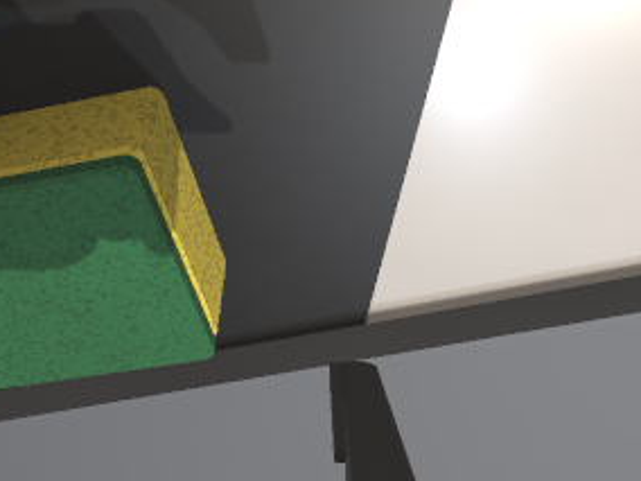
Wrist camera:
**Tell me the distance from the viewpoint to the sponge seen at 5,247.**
~143 mm

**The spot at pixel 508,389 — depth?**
~231 mm

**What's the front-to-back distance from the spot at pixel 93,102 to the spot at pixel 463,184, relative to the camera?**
~25 mm

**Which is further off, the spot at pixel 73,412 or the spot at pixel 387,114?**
the spot at pixel 73,412

